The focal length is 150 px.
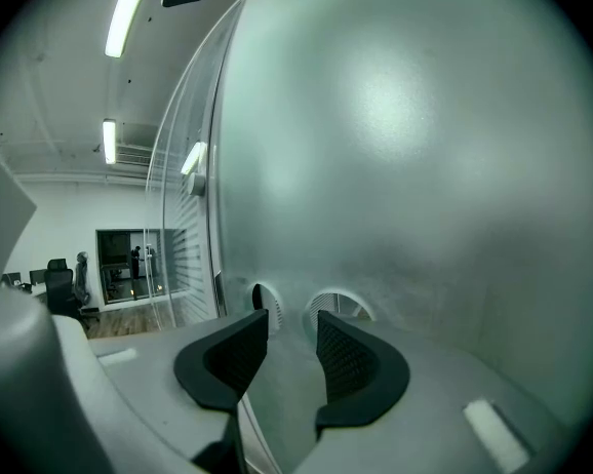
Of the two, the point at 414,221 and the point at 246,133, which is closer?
the point at 414,221

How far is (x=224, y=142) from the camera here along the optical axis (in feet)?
0.513

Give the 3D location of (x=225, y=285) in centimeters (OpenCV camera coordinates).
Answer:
(-8.2, 5.6, 16.2)

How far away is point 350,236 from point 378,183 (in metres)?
0.032

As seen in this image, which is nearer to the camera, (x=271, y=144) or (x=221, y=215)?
(x=271, y=144)

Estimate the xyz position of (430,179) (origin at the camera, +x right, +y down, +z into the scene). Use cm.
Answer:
(6.2, -2.7, 5.7)

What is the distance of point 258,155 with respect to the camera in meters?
0.124

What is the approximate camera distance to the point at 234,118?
145 mm

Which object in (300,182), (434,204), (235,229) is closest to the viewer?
(434,204)

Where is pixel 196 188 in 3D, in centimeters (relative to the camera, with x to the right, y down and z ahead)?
(-13.1, -6.4, 17.6)

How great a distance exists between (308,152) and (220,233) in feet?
0.421

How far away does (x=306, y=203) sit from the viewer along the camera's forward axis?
9.9cm

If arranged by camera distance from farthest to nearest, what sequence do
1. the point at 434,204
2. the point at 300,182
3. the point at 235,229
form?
the point at 235,229 → the point at 300,182 → the point at 434,204

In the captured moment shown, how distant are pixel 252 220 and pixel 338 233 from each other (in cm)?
7.6

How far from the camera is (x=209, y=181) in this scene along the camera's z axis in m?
0.174

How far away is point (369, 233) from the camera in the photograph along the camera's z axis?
0.253ft

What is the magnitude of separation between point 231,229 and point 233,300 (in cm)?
7.8

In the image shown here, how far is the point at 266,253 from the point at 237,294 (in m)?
0.066

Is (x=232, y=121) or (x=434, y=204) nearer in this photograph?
(x=434, y=204)

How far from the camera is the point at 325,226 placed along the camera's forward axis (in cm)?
9.2

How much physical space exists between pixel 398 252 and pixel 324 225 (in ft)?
0.144

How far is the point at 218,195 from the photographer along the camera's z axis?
0.164 m

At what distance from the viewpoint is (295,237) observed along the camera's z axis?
4.16 inches
